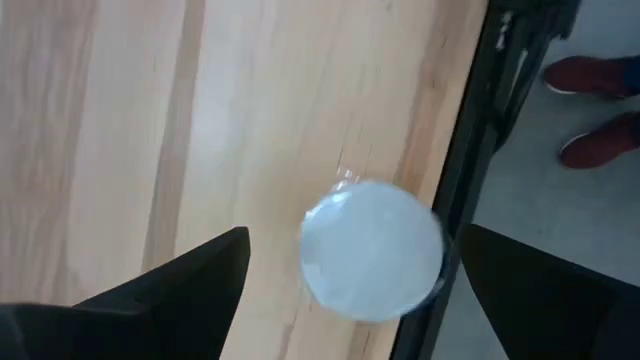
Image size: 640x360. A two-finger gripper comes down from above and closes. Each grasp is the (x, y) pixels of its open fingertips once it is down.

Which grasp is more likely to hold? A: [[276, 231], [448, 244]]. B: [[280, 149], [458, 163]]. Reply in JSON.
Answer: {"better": "A", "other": "slips"}

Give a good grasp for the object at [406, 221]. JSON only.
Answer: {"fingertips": [[282, 254], [445, 204]]}

